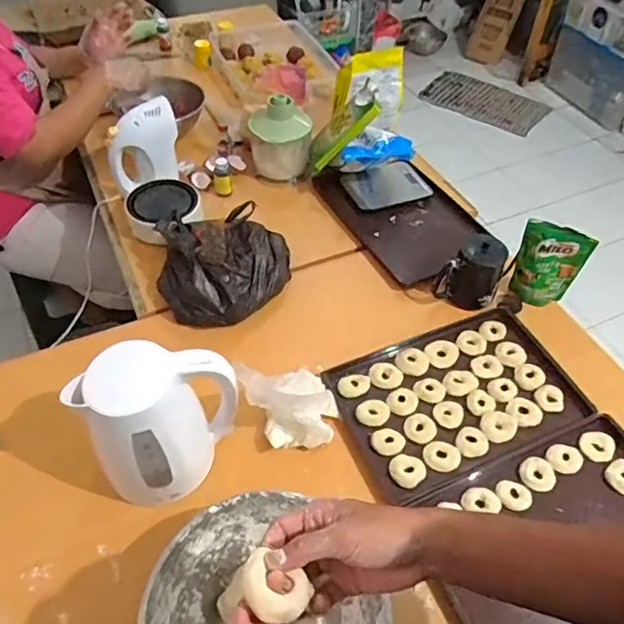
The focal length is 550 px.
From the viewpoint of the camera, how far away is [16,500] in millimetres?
745

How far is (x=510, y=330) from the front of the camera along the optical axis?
941mm

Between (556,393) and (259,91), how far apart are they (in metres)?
0.838

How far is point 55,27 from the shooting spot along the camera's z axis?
1.562 m

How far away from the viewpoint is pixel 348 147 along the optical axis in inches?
43.63

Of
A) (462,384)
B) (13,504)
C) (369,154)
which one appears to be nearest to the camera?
(13,504)

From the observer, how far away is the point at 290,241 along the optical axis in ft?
3.860

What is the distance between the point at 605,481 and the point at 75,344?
0.839 meters

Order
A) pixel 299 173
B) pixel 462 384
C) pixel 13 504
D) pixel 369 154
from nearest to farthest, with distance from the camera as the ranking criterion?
pixel 13 504, pixel 462 384, pixel 369 154, pixel 299 173

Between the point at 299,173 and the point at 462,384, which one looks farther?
the point at 299,173

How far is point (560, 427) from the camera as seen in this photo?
0.833m

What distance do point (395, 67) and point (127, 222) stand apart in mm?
689

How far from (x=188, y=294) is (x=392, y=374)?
363 millimetres

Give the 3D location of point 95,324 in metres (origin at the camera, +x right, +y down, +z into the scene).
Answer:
(-0.626, 0.037, 1.579)

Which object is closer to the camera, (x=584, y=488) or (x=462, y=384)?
(x=584, y=488)

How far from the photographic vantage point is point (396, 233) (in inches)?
43.74

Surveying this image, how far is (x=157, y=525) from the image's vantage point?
2.373 feet

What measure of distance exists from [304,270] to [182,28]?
90.3 centimetres

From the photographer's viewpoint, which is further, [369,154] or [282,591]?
[369,154]

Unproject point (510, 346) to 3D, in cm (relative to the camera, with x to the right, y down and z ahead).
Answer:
(33.6, 5.8, 92.2)

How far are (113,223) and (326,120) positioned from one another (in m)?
0.658

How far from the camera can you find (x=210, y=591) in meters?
0.669

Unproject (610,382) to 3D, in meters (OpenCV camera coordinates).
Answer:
(0.508, 0.120, 0.930)
